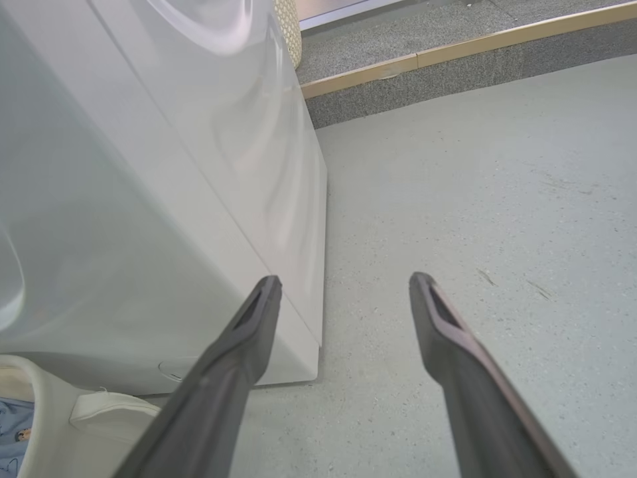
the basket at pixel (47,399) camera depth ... 286 millimetres
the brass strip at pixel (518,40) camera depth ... 682 millimetres
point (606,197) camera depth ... 482 millimetres
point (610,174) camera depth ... 507 millimetres
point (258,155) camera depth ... 343 millimetres
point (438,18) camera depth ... 812 millimetres
